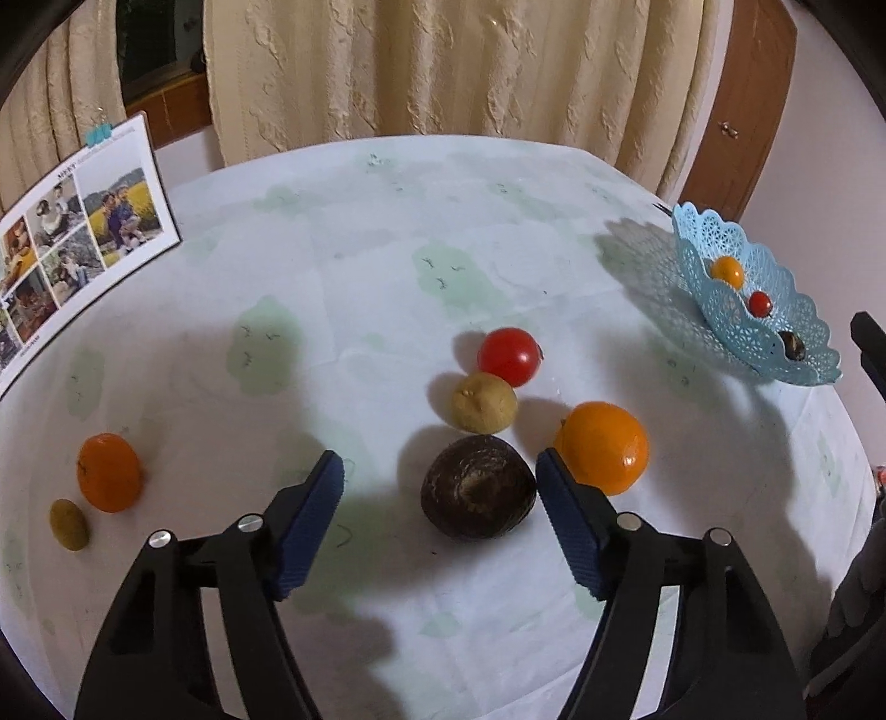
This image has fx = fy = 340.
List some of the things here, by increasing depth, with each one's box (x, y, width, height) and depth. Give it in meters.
1. dark brown round fruit: [421, 435, 115, 104], 0.111 m
2. orange fruit: [553, 402, 96, 94], 0.115 m
3. red cherry tomato: [477, 327, 66, 61], 0.148 m

